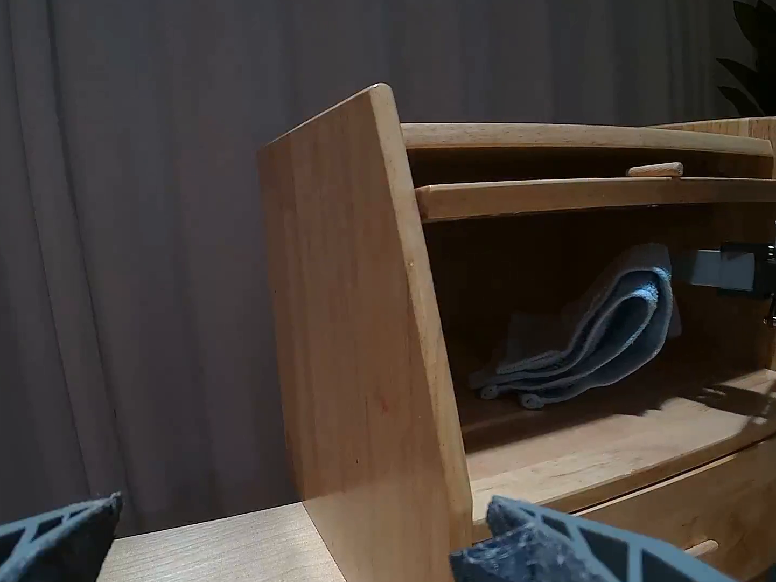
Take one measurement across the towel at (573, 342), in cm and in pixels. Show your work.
Physical size ≈ 15.9 cm
Edges: (481, 395), (671, 288)
Size in pixels = √((671 − 481)² + (395 − 288)²) = 218 px
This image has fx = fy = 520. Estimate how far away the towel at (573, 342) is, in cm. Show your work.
Depth = focal length × physical size ÷ size in pixels = 520 × 15.9 ÷ 218 = 37.9 cm
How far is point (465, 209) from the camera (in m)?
0.28
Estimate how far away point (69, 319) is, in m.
0.98
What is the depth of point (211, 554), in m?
0.53
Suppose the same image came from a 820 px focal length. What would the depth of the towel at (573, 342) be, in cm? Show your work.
Depth = focal length × physical size ÷ size in pixels = 820 × 15.9 ÷ 218 = 59.8 cm
